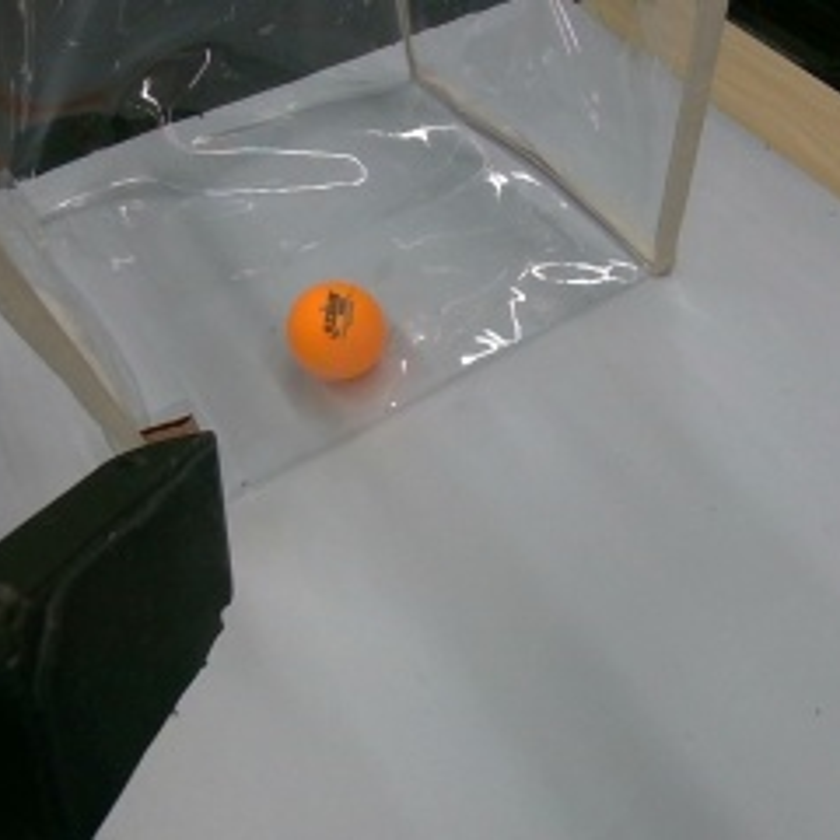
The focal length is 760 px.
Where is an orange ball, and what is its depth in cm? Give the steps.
Pixel: (334, 323)
Edge pixels: (288, 330), (386, 330)
Apparent size = 386 − 288 = 98 px
Actual size ≈ 3.9 cm
Distance from the camera = focal length × actual size ÷ apparent size = 760 × 3.9 ÷ 98 = 30.2 cm
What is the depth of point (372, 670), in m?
0.261
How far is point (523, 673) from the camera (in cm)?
26.0
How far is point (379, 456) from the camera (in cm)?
30.7
